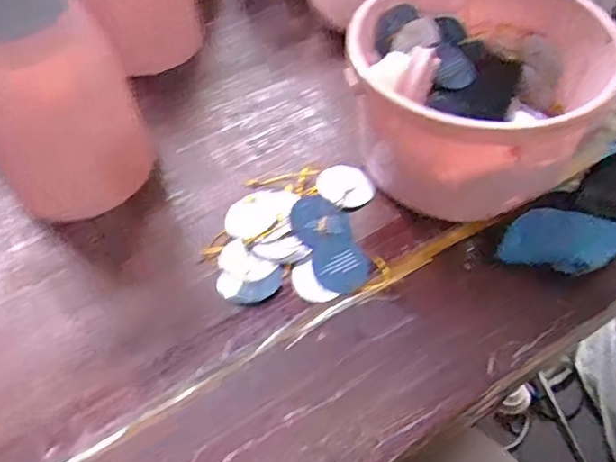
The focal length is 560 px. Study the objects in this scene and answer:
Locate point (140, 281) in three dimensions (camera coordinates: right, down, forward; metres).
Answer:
(-0.151, 0.045, 0.505)

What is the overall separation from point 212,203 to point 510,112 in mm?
304

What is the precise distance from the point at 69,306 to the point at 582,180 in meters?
0.478

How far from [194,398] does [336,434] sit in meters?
0.111

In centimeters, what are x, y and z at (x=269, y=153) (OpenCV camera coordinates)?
(-4.0, -8.1, 59.0)

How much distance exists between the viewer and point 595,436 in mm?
1087

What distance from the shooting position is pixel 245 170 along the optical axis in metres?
0.581

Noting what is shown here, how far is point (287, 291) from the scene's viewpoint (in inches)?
19.10

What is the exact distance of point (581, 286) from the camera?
20.03 inches

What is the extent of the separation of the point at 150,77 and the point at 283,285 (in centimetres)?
32.8

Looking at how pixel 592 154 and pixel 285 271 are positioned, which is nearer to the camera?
pixel 285 271

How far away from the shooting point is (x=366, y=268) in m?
0.487

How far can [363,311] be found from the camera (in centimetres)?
46.1

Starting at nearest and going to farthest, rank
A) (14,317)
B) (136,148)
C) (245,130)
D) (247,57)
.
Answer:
(14,317)
(136,148)
(245,130)
(247,57)

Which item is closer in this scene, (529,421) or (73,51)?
(73,51)

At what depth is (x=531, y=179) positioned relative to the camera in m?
0.468

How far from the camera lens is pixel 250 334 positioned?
0.462 meters

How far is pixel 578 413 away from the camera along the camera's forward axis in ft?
3.724

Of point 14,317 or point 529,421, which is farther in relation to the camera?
point 529,421

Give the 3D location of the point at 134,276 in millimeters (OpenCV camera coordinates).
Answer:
(-157, 41, 508)

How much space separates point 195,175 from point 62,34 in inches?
7.01

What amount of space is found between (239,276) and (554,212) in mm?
283

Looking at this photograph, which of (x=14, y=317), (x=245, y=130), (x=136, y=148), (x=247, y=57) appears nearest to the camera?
(x=14, y=317)
